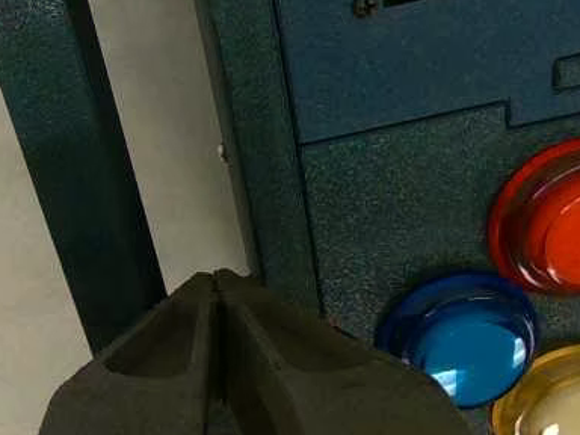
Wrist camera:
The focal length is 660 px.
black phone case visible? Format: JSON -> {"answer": false}
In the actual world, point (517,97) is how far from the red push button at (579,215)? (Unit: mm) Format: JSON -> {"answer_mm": 23}
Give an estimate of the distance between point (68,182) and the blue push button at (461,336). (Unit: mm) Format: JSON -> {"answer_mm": 78}
